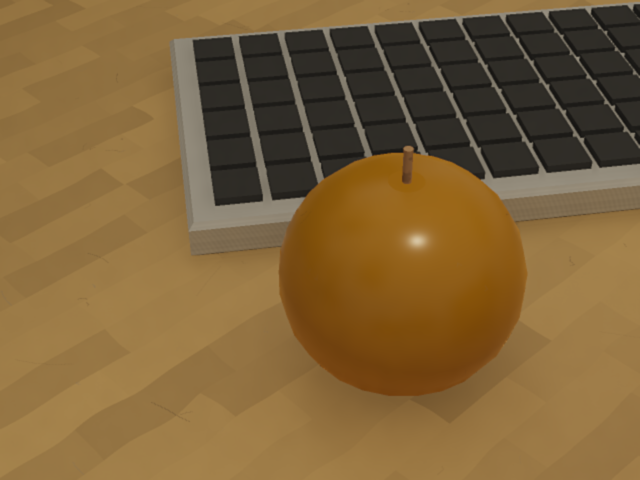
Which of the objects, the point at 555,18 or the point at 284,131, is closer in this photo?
the point at 284,131

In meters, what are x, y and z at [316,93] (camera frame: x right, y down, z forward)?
(-0.001, -0.055, 0.398)

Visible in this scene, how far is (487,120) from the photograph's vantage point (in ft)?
1.255

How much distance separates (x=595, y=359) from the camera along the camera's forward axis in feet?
1.022

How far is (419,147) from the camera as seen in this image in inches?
14.75

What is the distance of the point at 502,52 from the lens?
16.61 inches

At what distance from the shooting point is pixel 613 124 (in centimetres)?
38.0

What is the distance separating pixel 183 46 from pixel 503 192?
0.511ft

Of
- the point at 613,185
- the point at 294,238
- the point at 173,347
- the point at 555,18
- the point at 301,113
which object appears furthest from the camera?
the point at 555,18

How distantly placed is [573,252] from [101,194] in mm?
166

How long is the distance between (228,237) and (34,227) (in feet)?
0.232

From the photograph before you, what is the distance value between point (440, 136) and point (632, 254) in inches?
3.07

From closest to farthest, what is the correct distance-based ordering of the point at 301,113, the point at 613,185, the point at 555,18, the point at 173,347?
the point at 173,347
the point at 613,185
the point at 301,113
the point at 555,18

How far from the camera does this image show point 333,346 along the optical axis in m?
0.273

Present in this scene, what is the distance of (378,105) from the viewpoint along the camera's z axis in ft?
1.283

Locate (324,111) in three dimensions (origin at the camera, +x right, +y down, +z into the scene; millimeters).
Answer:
(2, -47, 388)

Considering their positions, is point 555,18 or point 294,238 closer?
point 294,238

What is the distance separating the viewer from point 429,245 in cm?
26.2

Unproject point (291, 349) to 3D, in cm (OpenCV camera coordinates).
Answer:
(-0.9, 3.3, 31.6)

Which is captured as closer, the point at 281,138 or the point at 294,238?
the point at 294,238

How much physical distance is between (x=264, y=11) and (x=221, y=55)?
0.248ft

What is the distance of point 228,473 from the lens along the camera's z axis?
279 millimetres

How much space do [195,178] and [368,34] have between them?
116mm
